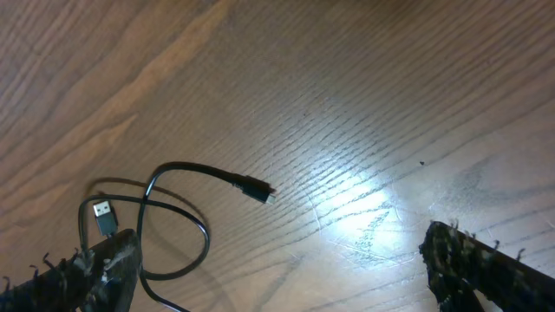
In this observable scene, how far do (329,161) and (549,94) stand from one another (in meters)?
0.14

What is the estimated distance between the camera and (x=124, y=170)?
24.6cm

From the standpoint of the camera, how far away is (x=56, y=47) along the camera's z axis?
214 mm

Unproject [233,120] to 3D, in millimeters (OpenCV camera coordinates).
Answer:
(-31, -25, 212)

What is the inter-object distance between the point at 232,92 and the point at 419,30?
0.13 meters

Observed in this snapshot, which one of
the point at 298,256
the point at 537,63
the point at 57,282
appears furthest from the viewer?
the point at 298,256

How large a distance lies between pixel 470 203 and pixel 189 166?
218mm

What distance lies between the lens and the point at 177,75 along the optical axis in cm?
20.6

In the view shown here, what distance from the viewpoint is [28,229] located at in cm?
29.6

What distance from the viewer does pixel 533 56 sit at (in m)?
0.17

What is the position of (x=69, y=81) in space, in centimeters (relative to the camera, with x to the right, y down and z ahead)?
(-16.4, -5.8, 22.3)

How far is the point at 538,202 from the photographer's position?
7.73 inches

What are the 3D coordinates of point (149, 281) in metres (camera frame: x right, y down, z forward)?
(-0.132, 0.134, 0.295)

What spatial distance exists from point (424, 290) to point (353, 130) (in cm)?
15.9

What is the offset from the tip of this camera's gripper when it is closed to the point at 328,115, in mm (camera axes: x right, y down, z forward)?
(38, -62, 104)

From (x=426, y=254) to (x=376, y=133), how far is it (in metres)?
0.12

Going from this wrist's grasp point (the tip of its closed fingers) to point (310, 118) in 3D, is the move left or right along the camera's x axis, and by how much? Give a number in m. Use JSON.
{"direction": "right", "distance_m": 0.026}

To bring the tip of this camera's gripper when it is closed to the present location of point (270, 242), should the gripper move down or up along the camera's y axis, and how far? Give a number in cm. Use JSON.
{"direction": "down", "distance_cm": 4.2}

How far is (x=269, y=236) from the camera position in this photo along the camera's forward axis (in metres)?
0.25

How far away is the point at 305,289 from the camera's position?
26.3 cm

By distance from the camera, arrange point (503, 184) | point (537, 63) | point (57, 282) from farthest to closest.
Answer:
point (503, 184) → point (537, 63) → point (57, 282)

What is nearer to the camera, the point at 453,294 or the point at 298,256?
the point at 453,294

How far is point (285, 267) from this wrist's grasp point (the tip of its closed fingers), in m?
0.18

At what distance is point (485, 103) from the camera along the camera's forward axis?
0.18 m

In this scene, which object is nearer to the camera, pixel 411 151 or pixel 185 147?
pixel 411 151

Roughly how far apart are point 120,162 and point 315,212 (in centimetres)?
17.2

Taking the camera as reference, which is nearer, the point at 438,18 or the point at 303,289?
the point at 438,18
